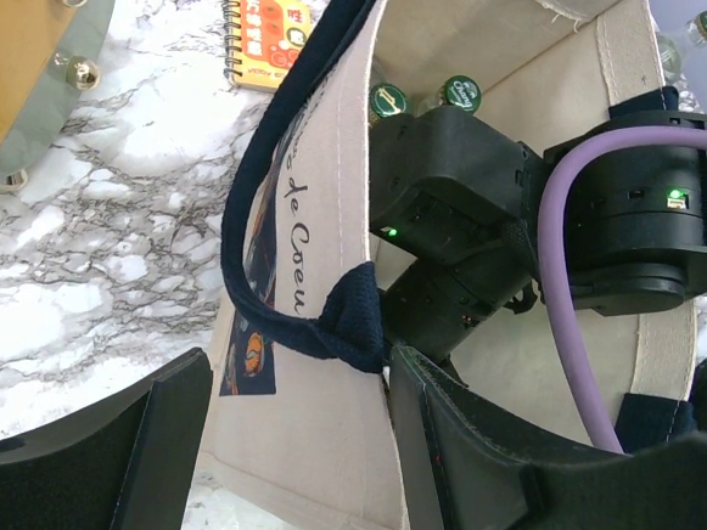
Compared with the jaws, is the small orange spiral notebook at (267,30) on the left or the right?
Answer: For alignment with the small orange spiral notebook at (267,30), the direction of travel is left.
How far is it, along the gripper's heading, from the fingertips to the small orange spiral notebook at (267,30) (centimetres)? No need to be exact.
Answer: The remaining forward travel before the fingers are even with the small orange spiral notebook at (267,30) is 41 centimetres.
